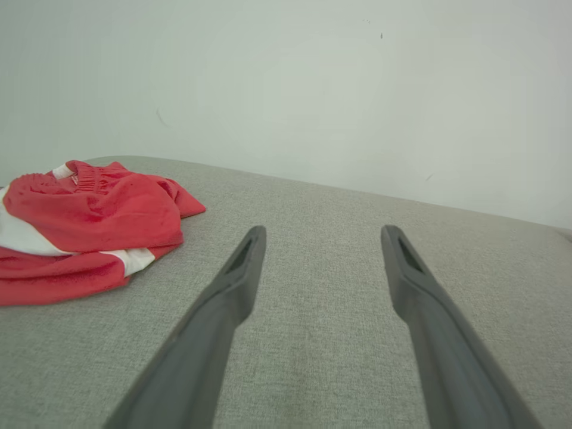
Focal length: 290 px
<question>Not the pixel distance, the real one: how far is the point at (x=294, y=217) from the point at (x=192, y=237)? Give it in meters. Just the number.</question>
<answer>0.108</answer>
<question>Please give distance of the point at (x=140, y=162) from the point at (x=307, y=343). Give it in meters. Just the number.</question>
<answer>0.385</answer>
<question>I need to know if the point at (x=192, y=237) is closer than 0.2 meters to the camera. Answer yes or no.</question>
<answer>No.</answer>
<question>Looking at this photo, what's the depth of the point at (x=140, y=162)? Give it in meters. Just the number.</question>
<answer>0.455</answer>
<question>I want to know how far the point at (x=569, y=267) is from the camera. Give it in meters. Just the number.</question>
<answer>0.317</answer>
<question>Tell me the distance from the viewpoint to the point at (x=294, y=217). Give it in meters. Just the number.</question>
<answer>0.328</answer>
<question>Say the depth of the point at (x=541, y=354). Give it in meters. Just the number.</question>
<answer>0.204</answer>
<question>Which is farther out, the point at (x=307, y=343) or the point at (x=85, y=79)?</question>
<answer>point at (x=85, y=79)</answer>
